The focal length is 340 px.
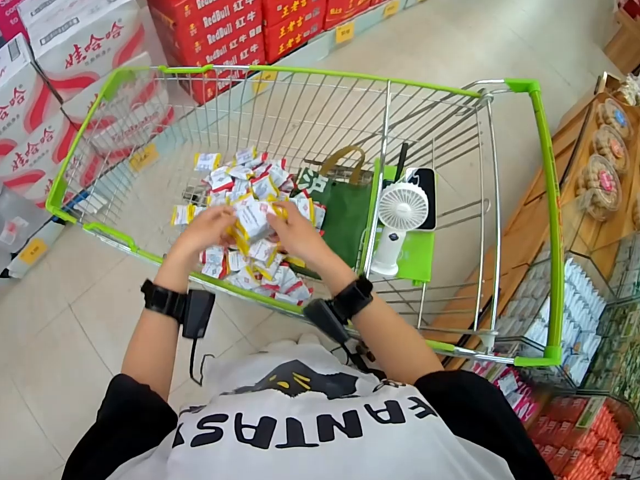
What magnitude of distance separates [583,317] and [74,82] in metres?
1.667

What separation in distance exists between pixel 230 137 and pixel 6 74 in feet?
4.060

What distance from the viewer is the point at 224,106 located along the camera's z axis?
1.664 m

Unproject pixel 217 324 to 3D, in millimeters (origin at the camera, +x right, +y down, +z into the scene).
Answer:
(-377, 328, 1206)

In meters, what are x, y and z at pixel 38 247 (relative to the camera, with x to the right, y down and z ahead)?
(-1.262, 0.090, 1.142)

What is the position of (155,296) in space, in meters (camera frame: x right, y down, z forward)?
(-0.212, 0.080, 0.401)

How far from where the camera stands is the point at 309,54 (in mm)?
1580

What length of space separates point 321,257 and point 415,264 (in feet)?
1.032

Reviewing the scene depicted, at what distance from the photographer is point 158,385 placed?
364 millimetres

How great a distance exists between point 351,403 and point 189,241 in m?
0.299

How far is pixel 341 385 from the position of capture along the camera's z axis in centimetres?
36.8

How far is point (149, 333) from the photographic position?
0.378 meters

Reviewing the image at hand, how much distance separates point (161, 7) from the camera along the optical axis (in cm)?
85.4

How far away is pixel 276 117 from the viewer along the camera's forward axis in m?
1.681

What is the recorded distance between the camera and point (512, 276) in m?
0.947

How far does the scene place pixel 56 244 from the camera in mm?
1209
